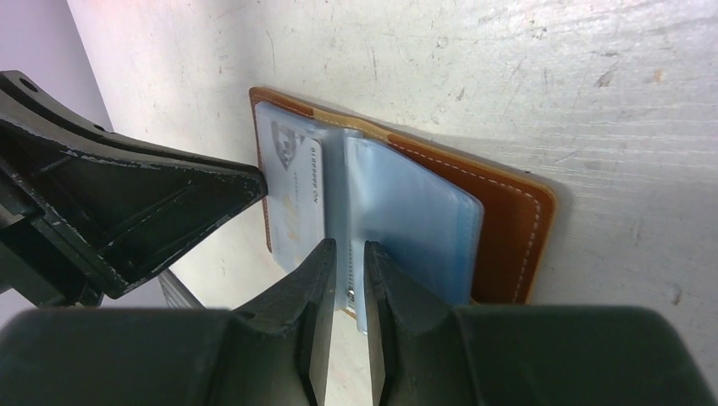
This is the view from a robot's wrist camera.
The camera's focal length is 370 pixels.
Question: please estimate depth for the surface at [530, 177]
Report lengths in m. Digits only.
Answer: 0.10

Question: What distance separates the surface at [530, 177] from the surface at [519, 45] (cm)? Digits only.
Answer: 3

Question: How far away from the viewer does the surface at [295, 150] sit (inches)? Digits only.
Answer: 6

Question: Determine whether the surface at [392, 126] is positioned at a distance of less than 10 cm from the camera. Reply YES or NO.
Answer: NO

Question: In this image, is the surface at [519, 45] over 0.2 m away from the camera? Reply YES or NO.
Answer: NO

